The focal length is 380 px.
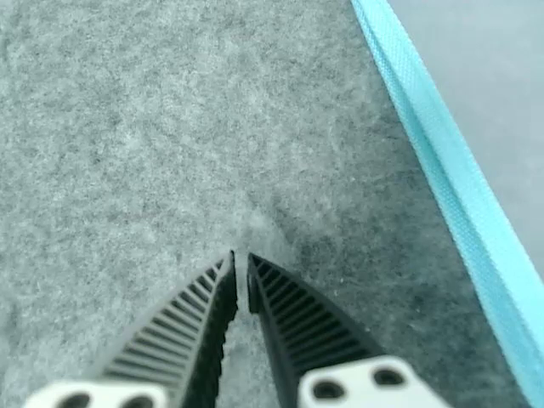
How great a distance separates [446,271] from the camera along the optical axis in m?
0.142

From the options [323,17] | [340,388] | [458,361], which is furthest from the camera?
[323,17]

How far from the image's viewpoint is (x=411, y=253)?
5.79 inches

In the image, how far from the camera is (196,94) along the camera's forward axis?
0.586 feet

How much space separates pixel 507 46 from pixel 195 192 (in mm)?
139

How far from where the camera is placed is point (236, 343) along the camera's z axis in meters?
0.142

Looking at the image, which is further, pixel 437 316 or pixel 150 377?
pixel 437 316

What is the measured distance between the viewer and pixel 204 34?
0.191 m

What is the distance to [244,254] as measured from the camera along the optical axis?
15.4 centimetres

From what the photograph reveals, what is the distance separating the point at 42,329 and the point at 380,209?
0.147 metres

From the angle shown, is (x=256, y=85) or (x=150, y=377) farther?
(x=256, y=85)

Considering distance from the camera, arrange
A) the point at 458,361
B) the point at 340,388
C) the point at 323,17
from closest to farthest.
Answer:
the point at 340,388 → the point at 458,361 → the point at 323,17

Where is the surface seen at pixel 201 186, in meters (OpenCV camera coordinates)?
(-0.030, -0.009, 0.167)

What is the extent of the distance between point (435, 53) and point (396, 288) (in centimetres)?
9.3

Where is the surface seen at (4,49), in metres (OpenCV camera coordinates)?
(-0.149, -0.088, 0.214)

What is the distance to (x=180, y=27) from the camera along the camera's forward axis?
0.195 m

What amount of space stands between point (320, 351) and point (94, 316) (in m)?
0.108

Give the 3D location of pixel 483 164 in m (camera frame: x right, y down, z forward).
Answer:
(0.078, -0.015, 0.142)

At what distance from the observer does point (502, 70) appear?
0.149 meters

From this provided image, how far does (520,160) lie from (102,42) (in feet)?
0.658

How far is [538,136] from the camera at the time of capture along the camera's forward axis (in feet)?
0.464

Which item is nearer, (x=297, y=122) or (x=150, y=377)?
(x=150, y=377)

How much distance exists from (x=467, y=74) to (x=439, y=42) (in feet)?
0.055
